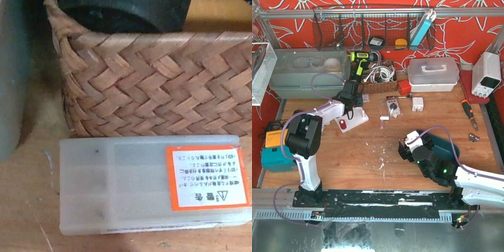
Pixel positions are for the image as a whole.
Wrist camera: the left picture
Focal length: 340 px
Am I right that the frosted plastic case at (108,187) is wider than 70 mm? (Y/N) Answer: N
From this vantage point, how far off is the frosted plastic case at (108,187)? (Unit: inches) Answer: About 6.5 in
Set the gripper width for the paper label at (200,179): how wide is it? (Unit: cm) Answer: About 4.1 cm
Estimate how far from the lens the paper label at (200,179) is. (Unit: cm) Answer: About 17.2 cm
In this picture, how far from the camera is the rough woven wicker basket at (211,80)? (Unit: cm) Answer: About 13.7 cm
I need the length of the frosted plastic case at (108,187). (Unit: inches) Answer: About 3.7 in
